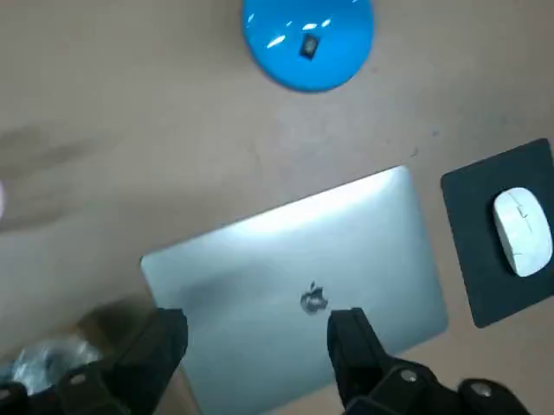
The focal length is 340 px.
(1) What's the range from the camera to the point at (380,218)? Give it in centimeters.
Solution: ~37.9cm
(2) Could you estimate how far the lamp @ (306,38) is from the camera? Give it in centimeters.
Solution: ~31.4cm
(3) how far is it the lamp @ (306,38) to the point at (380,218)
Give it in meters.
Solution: ~0.204m
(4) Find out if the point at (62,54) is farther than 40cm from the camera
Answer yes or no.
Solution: No
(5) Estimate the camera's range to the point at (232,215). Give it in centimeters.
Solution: ~35.0cm
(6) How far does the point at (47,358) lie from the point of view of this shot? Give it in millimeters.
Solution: ~283mm
